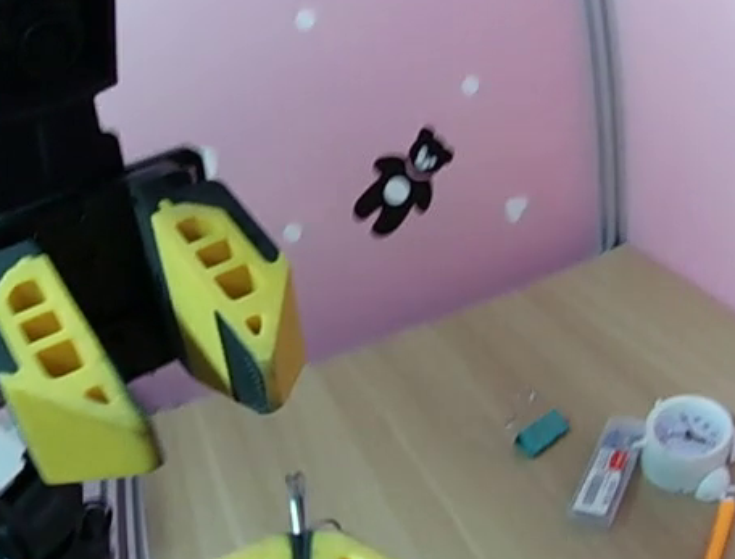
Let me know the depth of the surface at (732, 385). 63.0 centimetres from the camera.
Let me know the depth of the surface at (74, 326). 15.0 centimetres from the camera.
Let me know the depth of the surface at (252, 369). 15.7 centimetres from the camera.
